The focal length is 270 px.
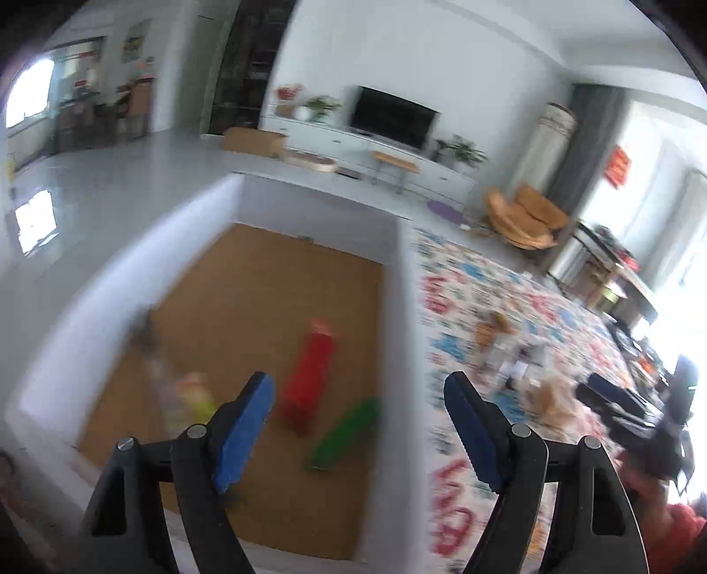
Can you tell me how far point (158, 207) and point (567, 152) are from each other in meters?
3.65

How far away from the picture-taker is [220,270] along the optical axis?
34.4 centimetres

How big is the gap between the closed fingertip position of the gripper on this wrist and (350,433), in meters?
0.13

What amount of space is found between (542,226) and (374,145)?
1.80 metres

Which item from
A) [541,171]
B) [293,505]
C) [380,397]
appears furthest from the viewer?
[541,171]

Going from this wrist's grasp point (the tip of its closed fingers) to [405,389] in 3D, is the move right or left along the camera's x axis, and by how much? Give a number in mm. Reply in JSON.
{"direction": "right", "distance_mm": 38}

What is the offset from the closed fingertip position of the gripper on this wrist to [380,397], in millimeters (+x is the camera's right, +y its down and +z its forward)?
(24, 62, 141)

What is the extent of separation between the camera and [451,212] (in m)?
2.60

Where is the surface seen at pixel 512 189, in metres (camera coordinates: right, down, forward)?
(1.689, -1.244, 2.424)

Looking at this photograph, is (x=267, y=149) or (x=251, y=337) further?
(x=267, y=149)

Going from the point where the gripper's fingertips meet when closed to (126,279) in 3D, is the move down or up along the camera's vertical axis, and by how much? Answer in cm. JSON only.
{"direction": "up", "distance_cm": 6.1}

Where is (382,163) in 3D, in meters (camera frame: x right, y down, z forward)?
(0.254, -1.448, 2.539)

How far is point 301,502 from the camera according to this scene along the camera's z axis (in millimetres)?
182

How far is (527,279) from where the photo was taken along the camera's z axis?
2.275 feet

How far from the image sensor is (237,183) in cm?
39.7

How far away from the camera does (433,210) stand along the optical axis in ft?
8.09

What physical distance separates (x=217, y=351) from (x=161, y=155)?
9.504 ft

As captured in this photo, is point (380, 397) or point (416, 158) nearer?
point (380, 397)

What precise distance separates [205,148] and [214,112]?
0.58 m

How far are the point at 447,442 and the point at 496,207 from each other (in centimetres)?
213.9

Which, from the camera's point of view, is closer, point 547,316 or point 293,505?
point 293,505

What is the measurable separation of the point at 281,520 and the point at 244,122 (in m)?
3.37

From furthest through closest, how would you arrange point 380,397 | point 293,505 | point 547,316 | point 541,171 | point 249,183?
point 541,171
point 547,316
point 249,183
point 380,397
point 293,505

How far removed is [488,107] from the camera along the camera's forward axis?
209.1cm

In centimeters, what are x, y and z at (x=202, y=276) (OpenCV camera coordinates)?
(-20.8, -3.7, 32.4)

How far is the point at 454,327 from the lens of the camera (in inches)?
16.62

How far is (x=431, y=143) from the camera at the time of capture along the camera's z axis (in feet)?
8.12
